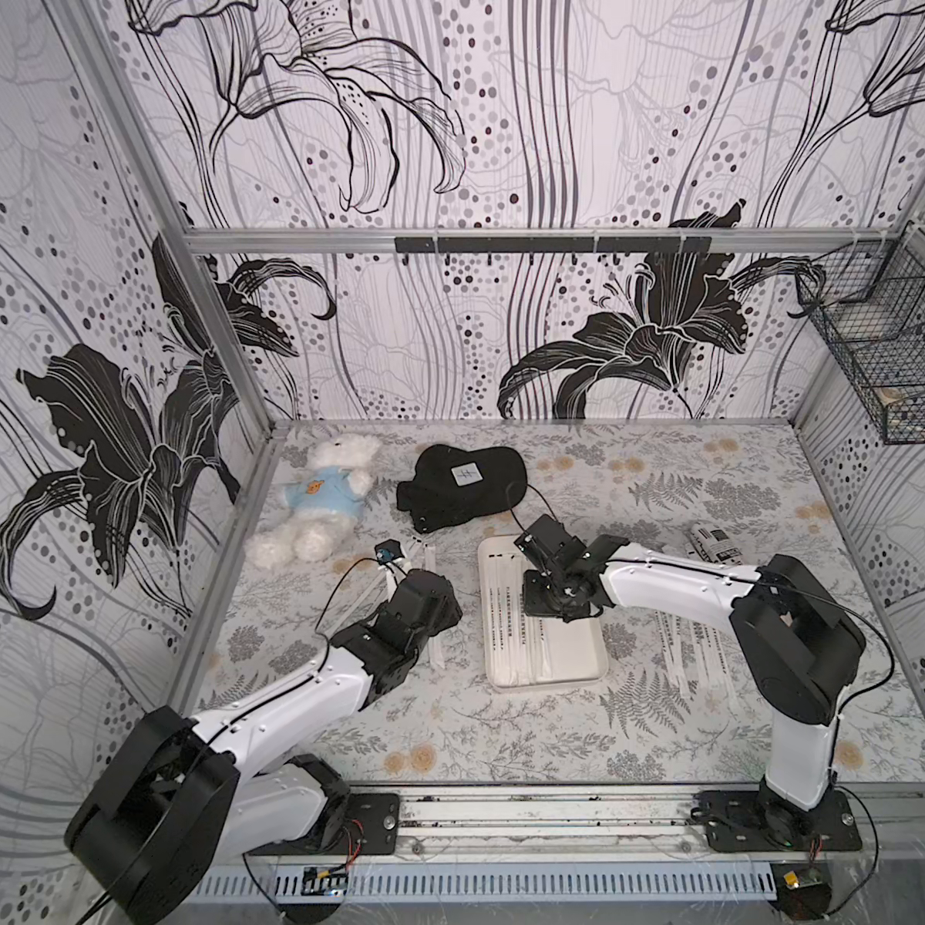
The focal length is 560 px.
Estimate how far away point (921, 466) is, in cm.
92.8
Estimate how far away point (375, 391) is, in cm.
121.5
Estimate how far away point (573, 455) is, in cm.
118.7
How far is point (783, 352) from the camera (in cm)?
115.1
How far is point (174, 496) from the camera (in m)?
0.942
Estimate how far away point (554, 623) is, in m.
0.933
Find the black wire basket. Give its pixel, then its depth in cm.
(911, 337), 90.6 cm
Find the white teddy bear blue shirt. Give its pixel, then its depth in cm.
(321, 517), 100.2 cm
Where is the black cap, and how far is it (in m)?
(449, 486), 1.087 m
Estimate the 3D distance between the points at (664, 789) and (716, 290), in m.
0.843
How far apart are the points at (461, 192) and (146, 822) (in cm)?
88.0
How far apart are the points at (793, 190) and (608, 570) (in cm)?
71.1
